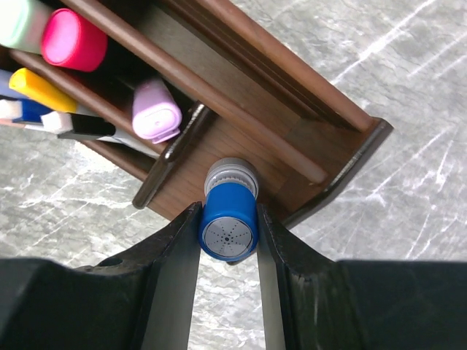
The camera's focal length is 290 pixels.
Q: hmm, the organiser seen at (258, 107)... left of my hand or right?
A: right
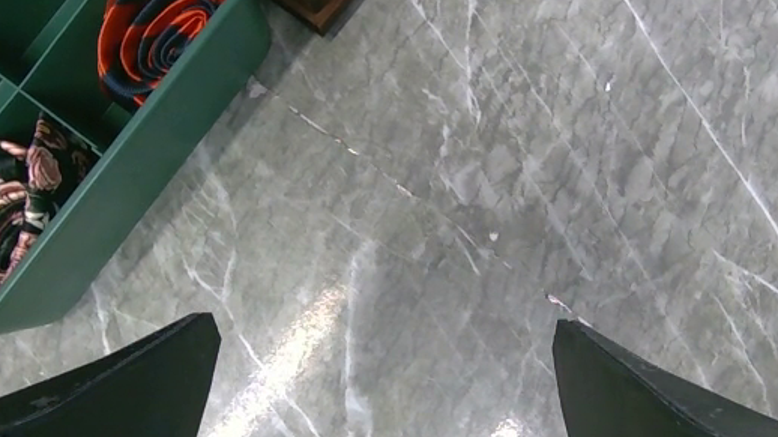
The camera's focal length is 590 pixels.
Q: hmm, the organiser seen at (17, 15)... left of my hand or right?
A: left
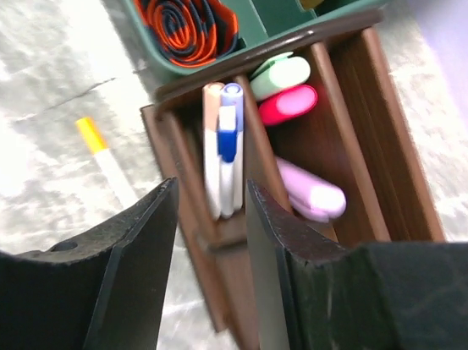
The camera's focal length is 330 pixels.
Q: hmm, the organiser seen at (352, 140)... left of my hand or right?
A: right
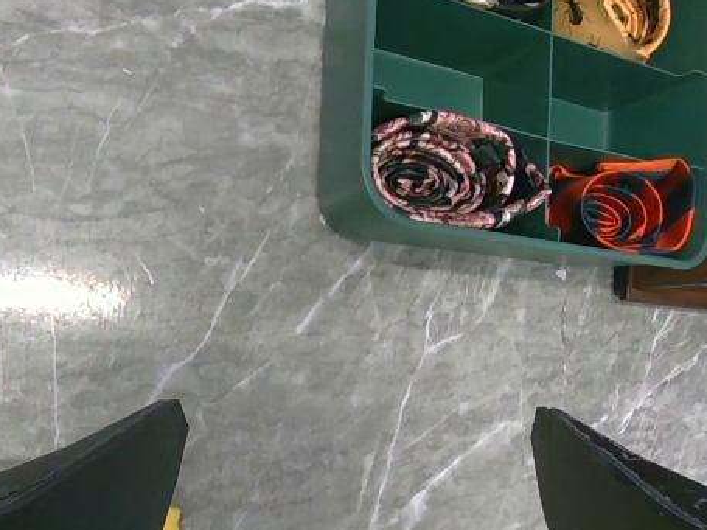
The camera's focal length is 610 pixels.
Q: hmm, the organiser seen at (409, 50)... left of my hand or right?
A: right
